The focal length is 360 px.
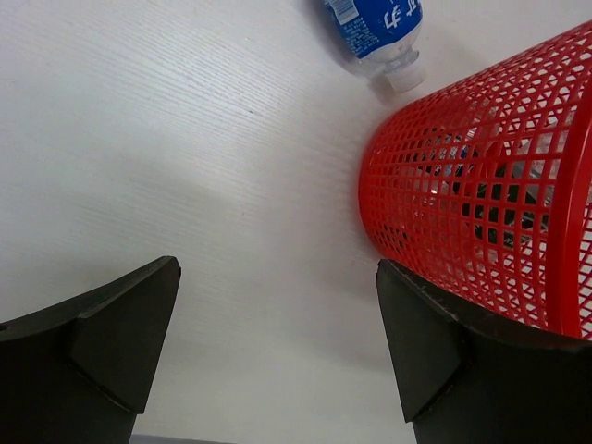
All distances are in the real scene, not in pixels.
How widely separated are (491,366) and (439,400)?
1.17 inches

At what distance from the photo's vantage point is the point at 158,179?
281 mm

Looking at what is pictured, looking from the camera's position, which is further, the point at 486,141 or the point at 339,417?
the point at 339,417

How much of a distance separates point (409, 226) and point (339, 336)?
0.160m

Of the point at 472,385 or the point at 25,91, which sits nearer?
the point at 472,385

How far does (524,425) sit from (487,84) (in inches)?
8.01

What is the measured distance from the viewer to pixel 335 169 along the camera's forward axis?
0.332 m

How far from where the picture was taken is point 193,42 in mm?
273

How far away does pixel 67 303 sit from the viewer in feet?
0.309

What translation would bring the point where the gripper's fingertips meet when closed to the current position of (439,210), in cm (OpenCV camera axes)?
(9.5, -2.6, 6.5)

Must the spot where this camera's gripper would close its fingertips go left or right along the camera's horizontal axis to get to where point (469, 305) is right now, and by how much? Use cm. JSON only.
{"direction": "right", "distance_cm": 5.3}

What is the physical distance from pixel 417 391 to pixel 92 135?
0.863 ft

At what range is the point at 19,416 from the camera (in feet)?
0.218

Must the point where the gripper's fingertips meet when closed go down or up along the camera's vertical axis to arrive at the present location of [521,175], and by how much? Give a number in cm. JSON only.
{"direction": "up", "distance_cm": 4.0}

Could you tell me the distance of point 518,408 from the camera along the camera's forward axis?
0.061m

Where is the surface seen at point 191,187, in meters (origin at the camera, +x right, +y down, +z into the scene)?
(-0.078, -0.031, 0.290)

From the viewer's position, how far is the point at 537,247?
0.151 m

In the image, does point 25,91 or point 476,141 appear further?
point 25,91

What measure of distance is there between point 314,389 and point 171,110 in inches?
11.51

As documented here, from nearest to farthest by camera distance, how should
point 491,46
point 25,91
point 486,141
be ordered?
point 486,141 < point 25,91 < point 491,46

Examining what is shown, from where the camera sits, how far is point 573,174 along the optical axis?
13.2 cm

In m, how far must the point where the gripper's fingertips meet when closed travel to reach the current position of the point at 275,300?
0.190

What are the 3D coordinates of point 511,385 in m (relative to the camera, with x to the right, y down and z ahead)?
(0.037, 0.027, 0.060)

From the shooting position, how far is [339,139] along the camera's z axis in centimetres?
32.8

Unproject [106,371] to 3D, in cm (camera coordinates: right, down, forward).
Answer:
(-4.7, 3.8, 9.3)

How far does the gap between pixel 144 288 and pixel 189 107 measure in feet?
0.654

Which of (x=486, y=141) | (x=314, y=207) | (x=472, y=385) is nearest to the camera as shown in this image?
(x=472, y=385)
